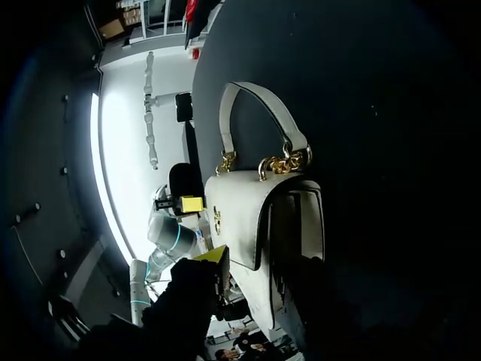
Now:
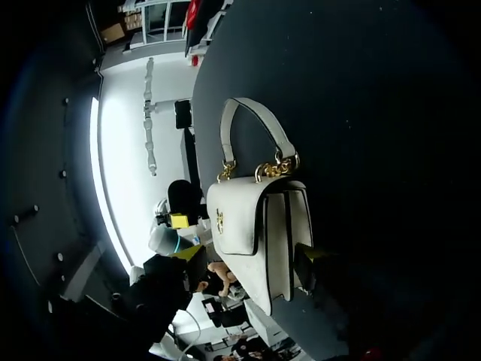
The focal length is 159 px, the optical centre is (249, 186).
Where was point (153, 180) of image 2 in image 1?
[154, 173]
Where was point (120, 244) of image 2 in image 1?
[122, 239]
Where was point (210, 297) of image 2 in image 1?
hidden
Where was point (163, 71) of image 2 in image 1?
[163, 65]
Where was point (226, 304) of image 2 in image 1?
[228, 297]
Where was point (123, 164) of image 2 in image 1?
[124, 158]
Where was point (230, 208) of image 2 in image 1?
[229, 209]
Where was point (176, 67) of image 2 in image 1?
[176, 60]
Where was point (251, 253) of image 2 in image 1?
[253, 267]
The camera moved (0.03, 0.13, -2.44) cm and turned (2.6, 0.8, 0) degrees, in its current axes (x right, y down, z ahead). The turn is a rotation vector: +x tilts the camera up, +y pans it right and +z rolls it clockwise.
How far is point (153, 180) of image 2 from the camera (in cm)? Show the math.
Same point in image 1: (154, 173)
Lens distortion: too large to triangulate
Depth by eye ≈ 246.5 cm
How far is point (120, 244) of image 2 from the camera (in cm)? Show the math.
Same point in image 1: (122, 239)
Lens distortion: too large to triangulate
Depth by eye ≈ 216.4 cm
